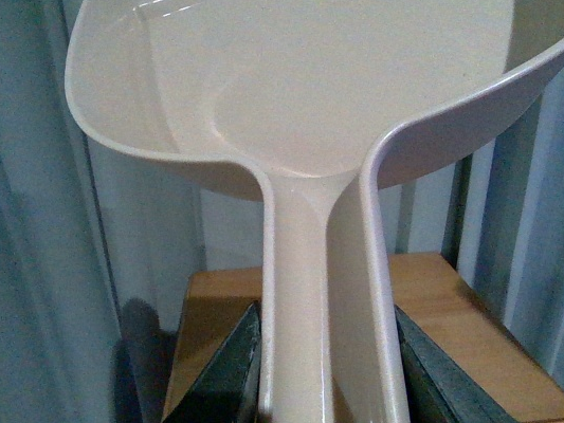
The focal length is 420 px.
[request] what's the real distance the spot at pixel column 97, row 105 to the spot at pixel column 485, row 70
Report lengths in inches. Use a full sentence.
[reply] The direct distance between the spot at pixel column 97, row 105 and the spot at pixel column 485, row 70 works out to 6.5 inches.
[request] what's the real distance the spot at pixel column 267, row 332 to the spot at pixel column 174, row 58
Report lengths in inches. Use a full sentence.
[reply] The direct distance between the spot at pixel column 267, row 332 and the spot at pixel column 174, row 58 works out to 7.9 inches.
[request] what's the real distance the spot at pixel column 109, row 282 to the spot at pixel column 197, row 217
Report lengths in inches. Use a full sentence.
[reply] The direct distance between the spot at pixel column 109, row 282 and the spot at pixel column 197, row 217 works out to 7.7 inches.
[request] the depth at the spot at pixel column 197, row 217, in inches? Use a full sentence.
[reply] From the viewpoint of this photo, the spot at pixel column 197, row 217 is 28.8 inches away.
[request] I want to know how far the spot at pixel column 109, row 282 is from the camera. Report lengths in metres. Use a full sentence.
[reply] From the lens, the spot at pixel column 109, row 282 is about 0.738 metres away.
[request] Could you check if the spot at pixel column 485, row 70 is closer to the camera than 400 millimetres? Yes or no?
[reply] Yes.
